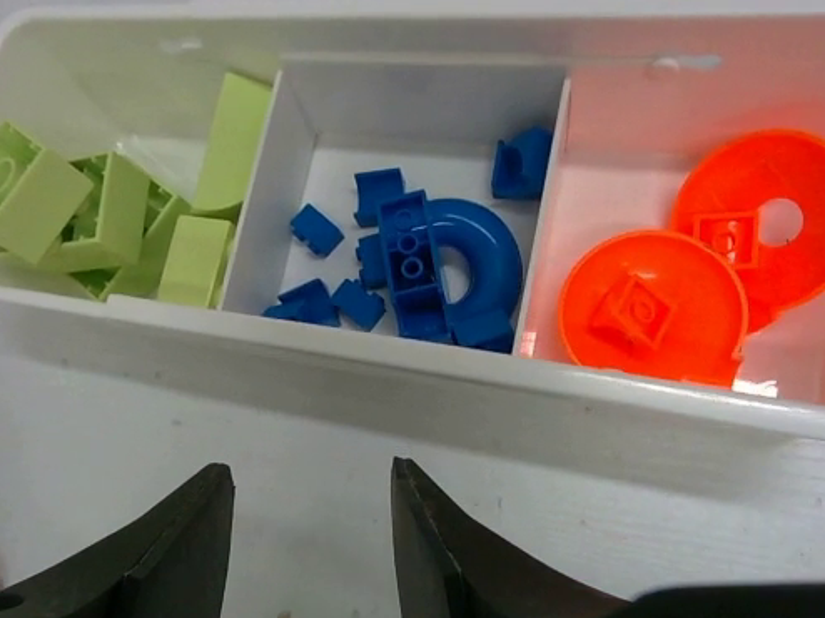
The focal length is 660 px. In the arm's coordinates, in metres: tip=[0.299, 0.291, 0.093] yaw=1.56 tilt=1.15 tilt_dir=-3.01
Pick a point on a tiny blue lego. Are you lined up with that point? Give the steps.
Tiny blue lego: at (521, 159)
Where the gripper would land if it went straight down: (384, 500)
Error right in the image ≈ 0.052 m
Error up in the image ≈ 0.098 m
Image right, in the arm's axes = (cos(yaw), sin(yaw)) = (cos(1.56), sin(1.56)) = (0.011, 1.000)
Image up, in the arm's axes = (-sin(yaw), cos(yaw)) = (-1.000, 0.011)
Move = error right · image right + error up · image up = 0.052 · (0.011, 1.000) + 0.098 · (-1.000, 0.011) = (-0.097, 0.053) m
New position = tip + move = (0.299, 0.291) + (-0.097, 0.053) = (0.202, 0.344) m
Length of the move = √((-0.097)² + 0.053²) = 0.111 m
Lined up (within 0.02 m)? 0.111 ≥ 0.02, so no
